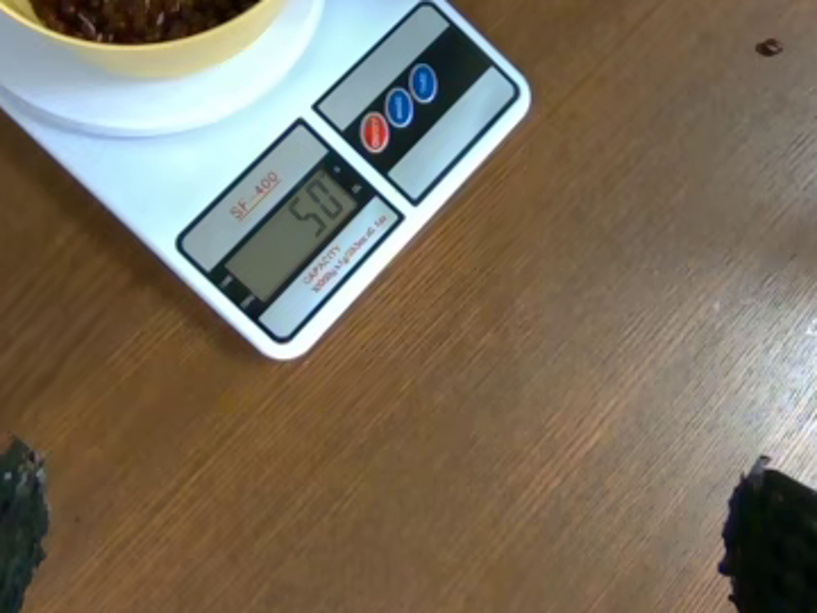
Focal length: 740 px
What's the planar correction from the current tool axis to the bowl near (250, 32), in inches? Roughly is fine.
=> left: 2in, up: 1in
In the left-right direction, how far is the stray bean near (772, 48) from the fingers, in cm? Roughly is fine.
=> right: 17cm
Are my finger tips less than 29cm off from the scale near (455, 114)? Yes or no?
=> yes
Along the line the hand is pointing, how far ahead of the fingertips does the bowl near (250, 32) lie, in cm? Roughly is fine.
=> 18cm
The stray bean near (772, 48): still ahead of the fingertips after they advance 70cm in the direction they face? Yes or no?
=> no
